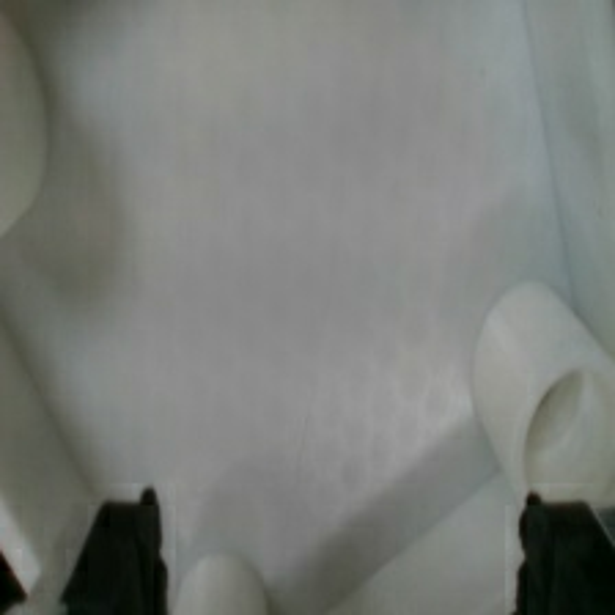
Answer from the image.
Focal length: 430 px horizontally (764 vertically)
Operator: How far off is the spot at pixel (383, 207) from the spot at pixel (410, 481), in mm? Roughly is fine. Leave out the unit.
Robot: 57
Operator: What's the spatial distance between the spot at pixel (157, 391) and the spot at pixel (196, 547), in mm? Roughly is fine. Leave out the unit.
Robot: 36
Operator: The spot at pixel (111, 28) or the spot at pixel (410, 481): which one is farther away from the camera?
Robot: spot at pixel (410, 481)
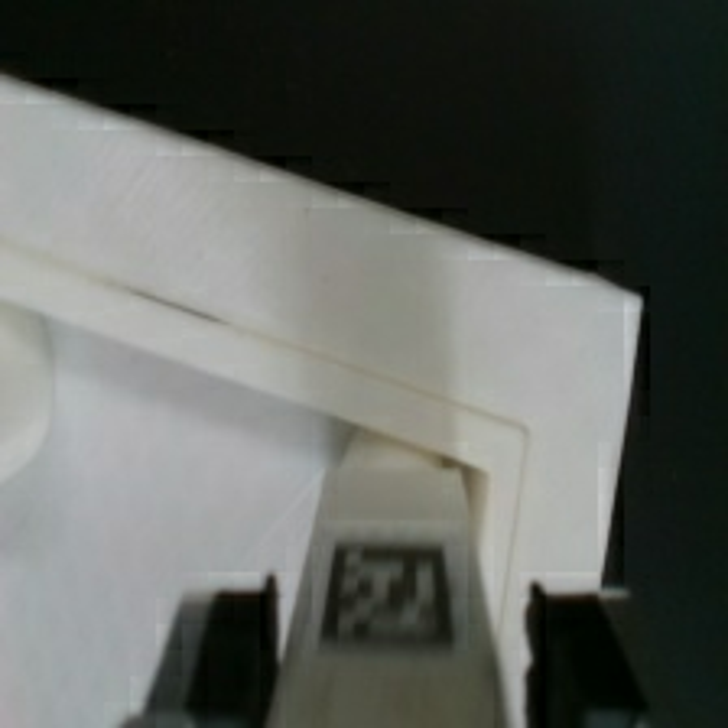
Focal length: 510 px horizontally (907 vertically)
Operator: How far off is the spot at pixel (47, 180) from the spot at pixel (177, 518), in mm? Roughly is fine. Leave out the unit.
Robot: 61
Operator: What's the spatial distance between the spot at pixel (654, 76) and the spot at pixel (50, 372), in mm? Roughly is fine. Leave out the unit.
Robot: 168
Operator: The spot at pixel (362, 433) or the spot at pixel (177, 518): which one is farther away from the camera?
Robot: spot at pixel (177, 518)
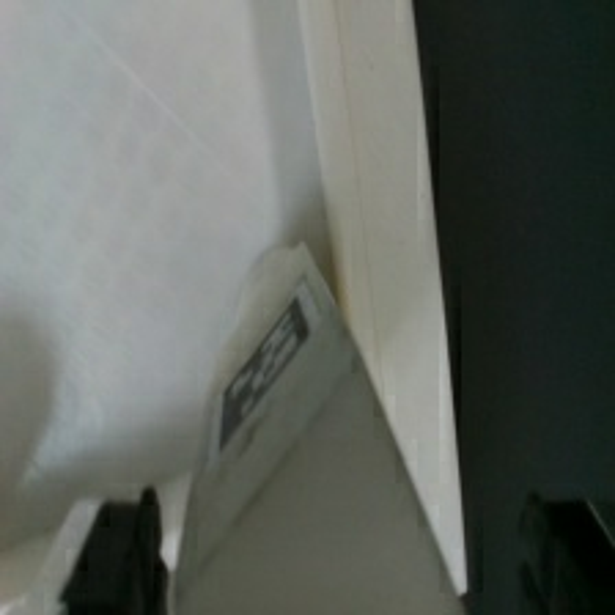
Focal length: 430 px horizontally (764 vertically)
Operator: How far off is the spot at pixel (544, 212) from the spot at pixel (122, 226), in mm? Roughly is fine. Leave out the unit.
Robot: 146
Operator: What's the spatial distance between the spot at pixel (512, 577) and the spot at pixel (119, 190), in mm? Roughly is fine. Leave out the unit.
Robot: 165
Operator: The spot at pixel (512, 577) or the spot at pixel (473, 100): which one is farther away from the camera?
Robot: spot at pixel (512, 577)
